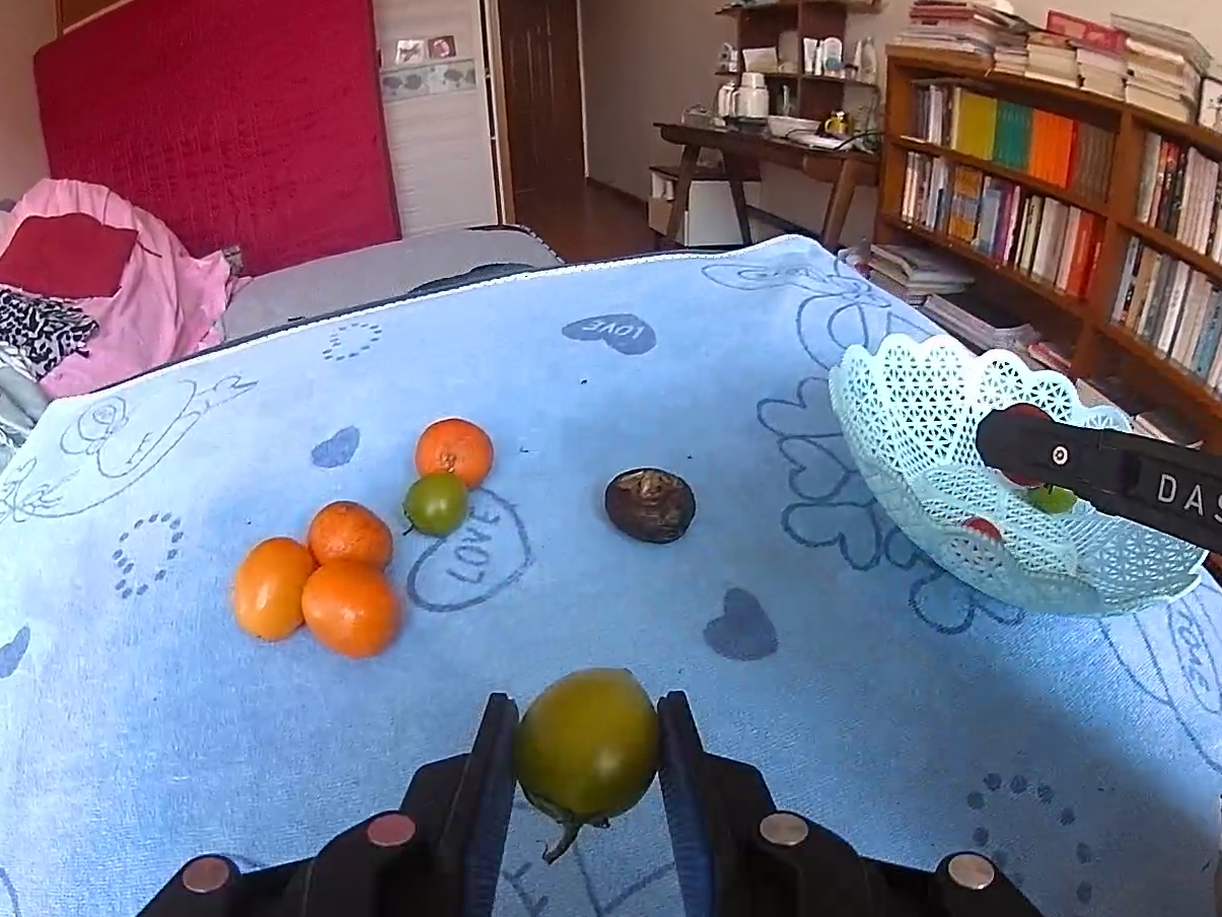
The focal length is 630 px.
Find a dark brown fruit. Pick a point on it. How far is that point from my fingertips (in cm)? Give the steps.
Where the fingertips would meet: at (586, 714), depth: about 13.1 cm
Dark brown fruit: at (646, 502), depth: about 27.8 cm
Ahead = object depth - fingertip depth = 27.8 - 13.1 = 14.7 cm
Right of the fingertips: about 2.7 cm
Down from the fingertips: about -5.7 cm
Total distance = sqrt(ahead^2 + right^2 + down^2) = sqrt(14.7^2 + 2.7^2 + (-5.7)^2) = 16.0 cm
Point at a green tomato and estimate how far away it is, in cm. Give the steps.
Location: (438, 502)
Opposite edges: (435, 473), (435, 536)
Size in the image = 536 - 473 = 63 px
True size: about 2.9 cm
Depth = focal length * true size / size in the image = 630 * 2.9 / 63 = 29.0 cm
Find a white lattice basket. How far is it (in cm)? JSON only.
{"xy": [911, 402], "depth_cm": 32.1}
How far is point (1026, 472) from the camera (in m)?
0.16
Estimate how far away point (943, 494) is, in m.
0.29
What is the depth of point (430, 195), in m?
2.85
